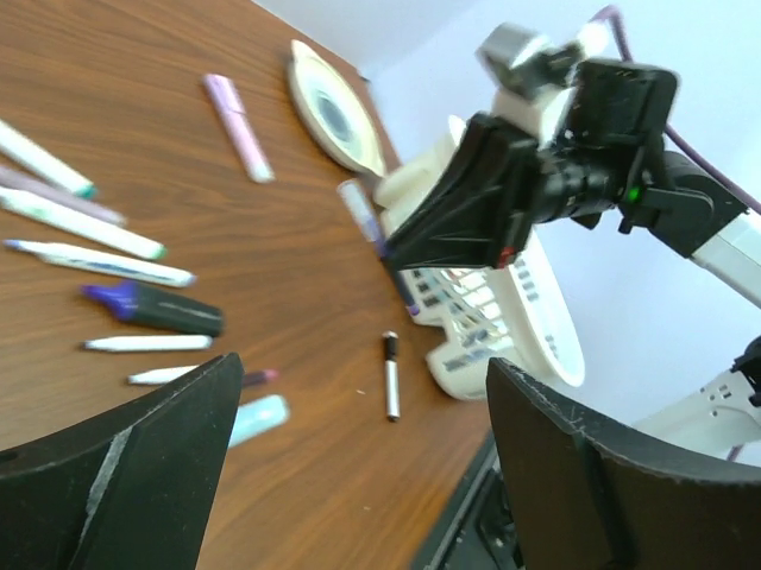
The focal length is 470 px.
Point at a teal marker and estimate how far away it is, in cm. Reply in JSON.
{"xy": [77, 187], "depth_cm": 29.3}
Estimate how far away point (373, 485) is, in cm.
43.4
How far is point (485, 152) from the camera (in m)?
0.322
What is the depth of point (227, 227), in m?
0.410
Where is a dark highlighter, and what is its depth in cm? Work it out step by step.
Pixel: (138, 303)
Edge pixels: (85, 293), (223, 319)
Span in pixels = sqrt((223 - 85)^2 + (319 - 293)^2) = 140 px
Physical span: about 9.2 cm
Depth = focal length * physical span / span in pixels = 470 * 9.2 / 140 = 30.9 cm
